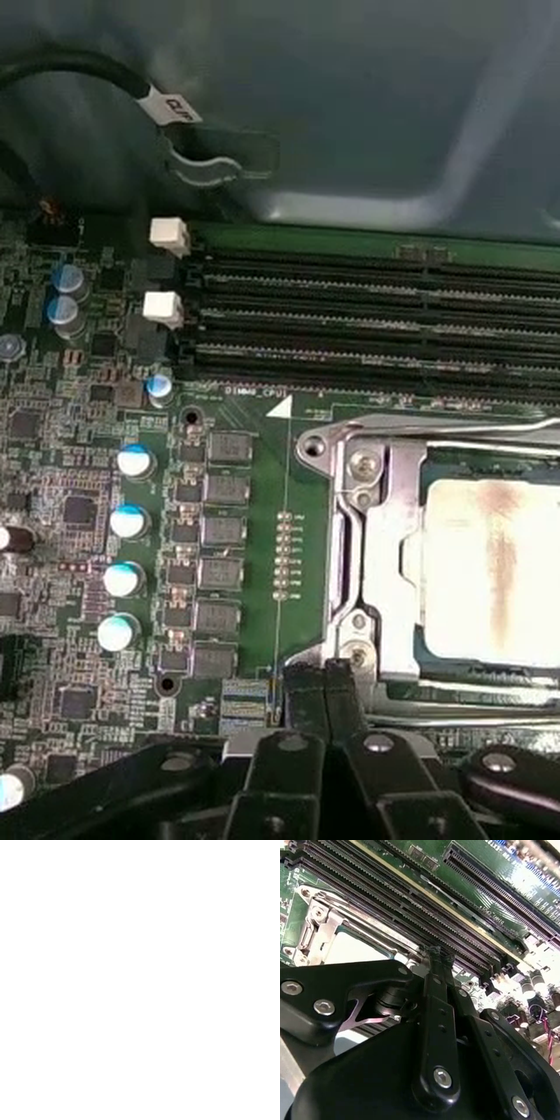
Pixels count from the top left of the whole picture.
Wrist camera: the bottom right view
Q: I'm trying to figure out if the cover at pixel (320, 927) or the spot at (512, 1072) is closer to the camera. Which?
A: the spot at (512, 1072)
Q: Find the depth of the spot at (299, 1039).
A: 0.07 metres
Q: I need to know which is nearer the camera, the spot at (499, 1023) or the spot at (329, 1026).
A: the spot at (329, 1026)
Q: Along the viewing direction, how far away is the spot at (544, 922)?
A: 0.12 metres
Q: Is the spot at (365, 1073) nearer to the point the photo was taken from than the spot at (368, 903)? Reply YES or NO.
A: YES
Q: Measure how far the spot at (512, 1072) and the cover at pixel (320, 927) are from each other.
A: 0.14 metres
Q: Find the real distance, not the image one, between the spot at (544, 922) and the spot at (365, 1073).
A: 0.12 metres
